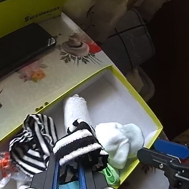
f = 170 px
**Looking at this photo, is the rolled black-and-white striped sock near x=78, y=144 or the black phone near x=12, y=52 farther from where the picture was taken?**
black phone

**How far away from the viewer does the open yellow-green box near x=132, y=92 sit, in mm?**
313

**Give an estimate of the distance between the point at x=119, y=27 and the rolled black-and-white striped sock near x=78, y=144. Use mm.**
620

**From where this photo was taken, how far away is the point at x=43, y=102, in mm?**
272

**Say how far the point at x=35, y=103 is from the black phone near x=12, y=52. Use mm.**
107

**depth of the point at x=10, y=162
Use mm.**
182

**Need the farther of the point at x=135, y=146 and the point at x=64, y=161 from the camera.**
point at x=135, y=146

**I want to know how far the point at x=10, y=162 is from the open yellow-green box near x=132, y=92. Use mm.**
234

